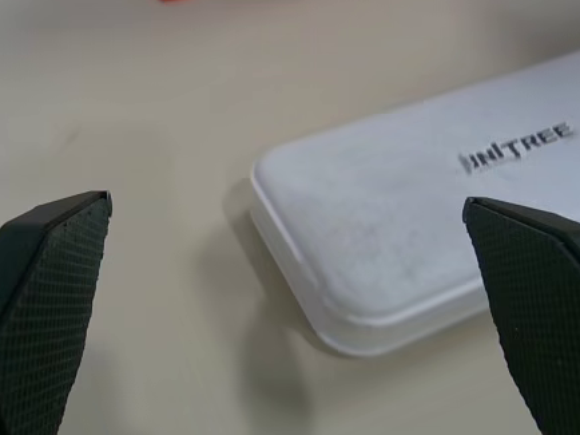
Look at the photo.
Tell me the distance from the camera to point (x=257, y=420). Report lengths in centimeters. -> 16.0 centimeters.
Estimate, in the real 3D scene, the distance from point (x=214, y=344) to point (x=436, y=280). Report lengths in centimeters. -> 7.4 centimeters.
What distance is point (x=306, y=233) from the camera at, in centimeters? -> 16.1 centimeters.
quick check: point (x=424, y=138) or point (x=436, y=280) closer to cam? -> Point (x=436, y=280).
Is point (x=214, y=344) further away from the camera than point (x=445, y=300)? Yes or no? -> Yes.
Point (x=257, y=420) is how far from point (x=306, y=233), in centimeters? -> 5.7 centimeters.
Judging from the image, how far is point (x=424, y=138) from point (x=445, y=300), in centimeters? -> 6.2 centimeters.
